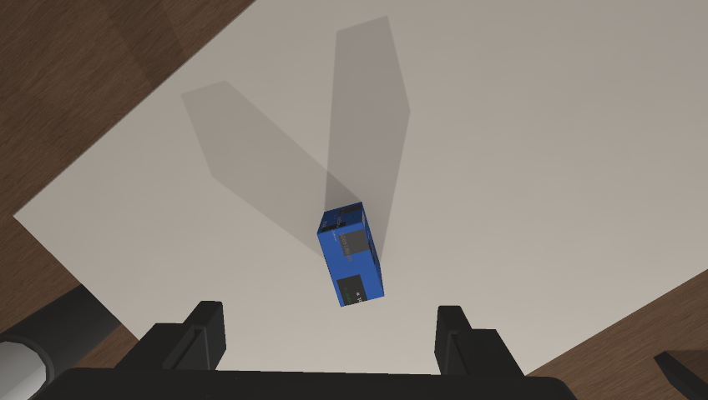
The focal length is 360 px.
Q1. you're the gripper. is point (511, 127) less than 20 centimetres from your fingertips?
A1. no

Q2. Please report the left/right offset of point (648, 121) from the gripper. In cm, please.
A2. 31.6 centimetres right, roughly.

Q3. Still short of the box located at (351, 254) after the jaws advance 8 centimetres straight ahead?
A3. yes

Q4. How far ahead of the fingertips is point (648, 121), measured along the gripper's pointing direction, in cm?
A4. Something like 25.4 centimetres.

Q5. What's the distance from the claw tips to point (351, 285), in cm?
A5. The gap is 19.2 centimetres.

